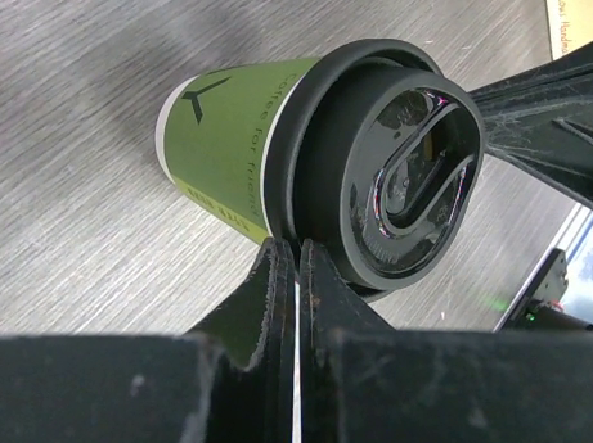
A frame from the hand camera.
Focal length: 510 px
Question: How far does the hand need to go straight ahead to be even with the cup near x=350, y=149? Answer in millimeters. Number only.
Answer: 12

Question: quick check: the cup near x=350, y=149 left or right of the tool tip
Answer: right

